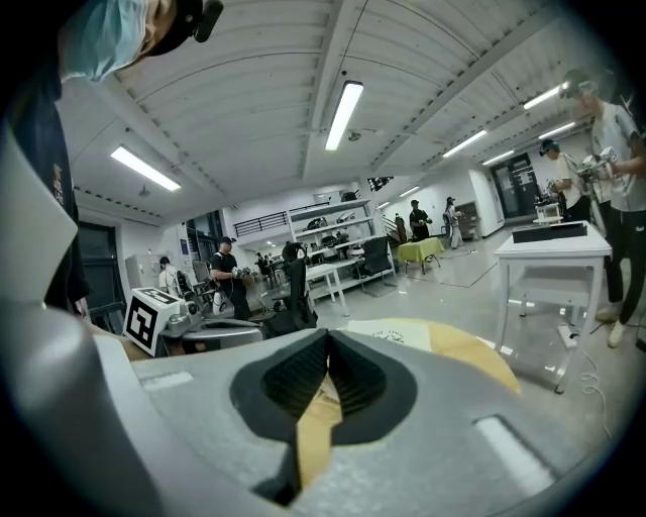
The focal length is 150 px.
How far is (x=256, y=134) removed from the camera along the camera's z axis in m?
1.88

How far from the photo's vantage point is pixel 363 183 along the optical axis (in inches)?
153.15

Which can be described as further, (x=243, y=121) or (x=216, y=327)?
(x=243, y=121)

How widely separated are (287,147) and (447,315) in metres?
3.54

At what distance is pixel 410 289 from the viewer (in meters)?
2.46

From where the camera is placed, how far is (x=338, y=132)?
1846mm

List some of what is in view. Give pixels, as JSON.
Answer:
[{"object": "bag", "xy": [389, 330]}]

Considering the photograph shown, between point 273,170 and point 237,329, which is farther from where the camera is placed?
point 273,170

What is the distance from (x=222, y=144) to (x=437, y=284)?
4.18 metres

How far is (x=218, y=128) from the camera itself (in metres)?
1.47

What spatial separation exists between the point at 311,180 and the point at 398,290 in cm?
319.3

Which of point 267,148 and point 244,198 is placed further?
point 244,198

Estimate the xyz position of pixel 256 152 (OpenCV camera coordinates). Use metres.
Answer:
(-1.226, -1.804, 2.302)

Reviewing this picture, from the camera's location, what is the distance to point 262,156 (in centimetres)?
244.8

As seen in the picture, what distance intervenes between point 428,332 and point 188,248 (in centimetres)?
591.6

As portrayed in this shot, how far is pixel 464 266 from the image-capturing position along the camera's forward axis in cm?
250.3

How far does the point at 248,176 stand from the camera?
9.650ft

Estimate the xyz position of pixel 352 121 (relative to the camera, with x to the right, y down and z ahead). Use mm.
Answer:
(459, -2252, 2101)
